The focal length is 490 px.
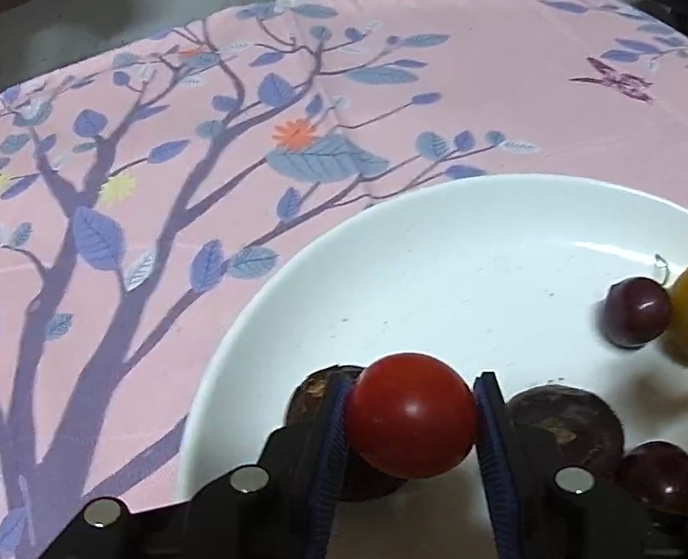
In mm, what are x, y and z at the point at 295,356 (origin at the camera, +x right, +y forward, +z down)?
(-17, 167, 26)

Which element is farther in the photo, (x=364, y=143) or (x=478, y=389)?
(x=364, y=143)

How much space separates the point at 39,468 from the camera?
0.515ft

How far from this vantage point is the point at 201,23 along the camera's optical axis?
1.338ft

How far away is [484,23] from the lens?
39.8 centimetres

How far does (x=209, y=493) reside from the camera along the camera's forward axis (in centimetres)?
7.8

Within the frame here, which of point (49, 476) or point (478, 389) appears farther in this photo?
point (49, 476)

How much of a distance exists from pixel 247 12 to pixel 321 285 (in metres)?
0.345

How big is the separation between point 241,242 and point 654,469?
0.196 metres

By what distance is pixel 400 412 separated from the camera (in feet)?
0.335

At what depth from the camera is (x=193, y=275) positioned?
220 mm

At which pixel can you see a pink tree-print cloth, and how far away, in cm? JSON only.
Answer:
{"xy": [177, 190], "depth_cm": 25.7}

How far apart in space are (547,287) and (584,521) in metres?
0.141

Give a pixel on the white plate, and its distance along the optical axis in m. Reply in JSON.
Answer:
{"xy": [455, 262], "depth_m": 0.196}

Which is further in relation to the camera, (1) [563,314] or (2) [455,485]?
(1) [563,314]

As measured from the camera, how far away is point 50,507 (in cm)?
14.7

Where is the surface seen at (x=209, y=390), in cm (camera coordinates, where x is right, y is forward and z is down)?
(-4.2, 14.3, 3.3)

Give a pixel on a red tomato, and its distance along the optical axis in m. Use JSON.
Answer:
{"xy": [412, 433], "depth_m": 0.101}

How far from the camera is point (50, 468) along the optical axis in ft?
0.516

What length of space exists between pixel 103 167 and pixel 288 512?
0.883 feet
